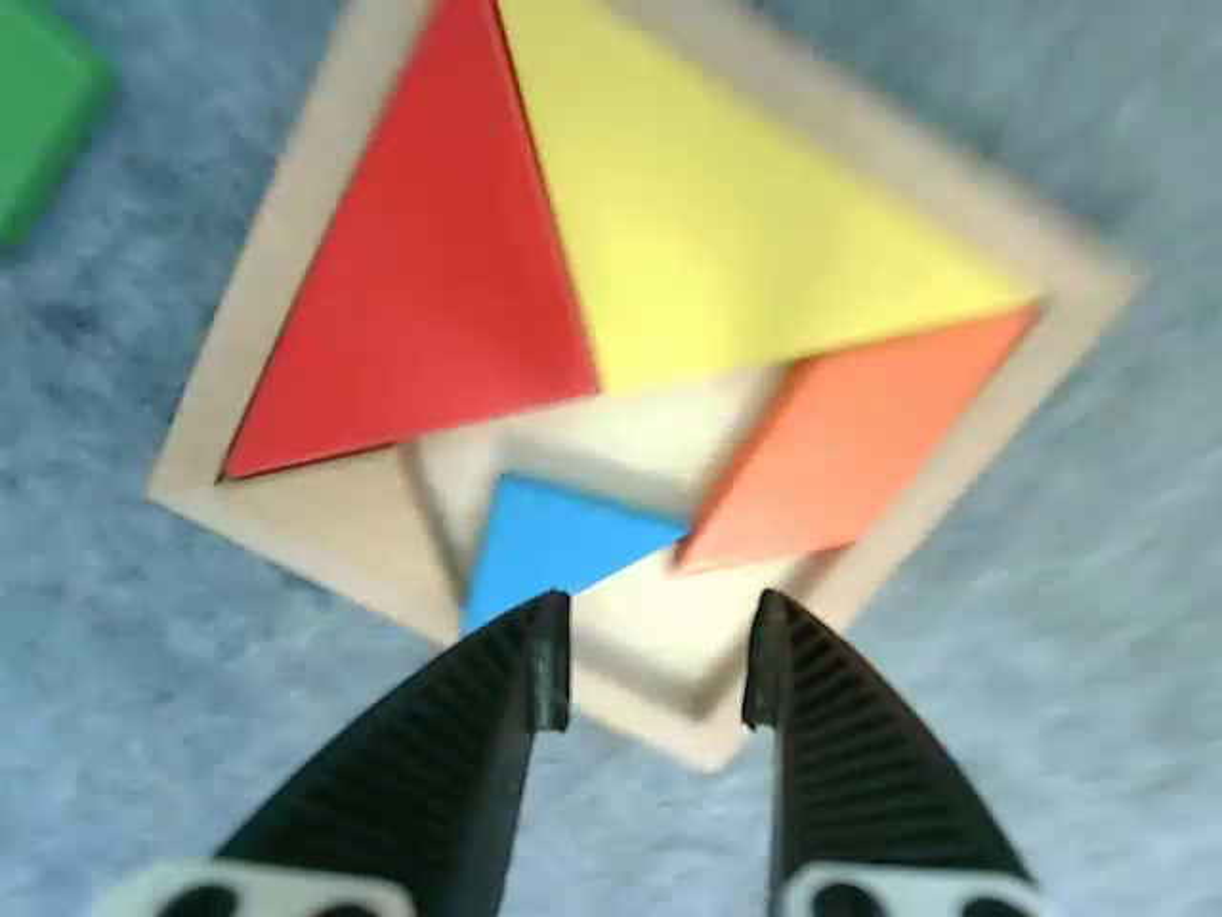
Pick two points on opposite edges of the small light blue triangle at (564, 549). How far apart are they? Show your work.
Real size ≈ 2.3 cm
Opposite edges: (541, 479), (579, 594)
Size in pixels = √((579 − 541)² + (594 − 479)²) = 121 px
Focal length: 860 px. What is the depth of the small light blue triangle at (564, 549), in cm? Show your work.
Depth = focal length × real size / size in pixels = 860 × 2.3 / 121 = 16.3 cm
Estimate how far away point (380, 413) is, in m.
0.14
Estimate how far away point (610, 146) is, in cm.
12.7
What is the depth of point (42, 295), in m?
0.15
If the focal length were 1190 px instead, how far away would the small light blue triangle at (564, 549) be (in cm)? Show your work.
Depth = focal length × real size / size in pixels = 1190 × 2.3 / 121 = 22.6 cm
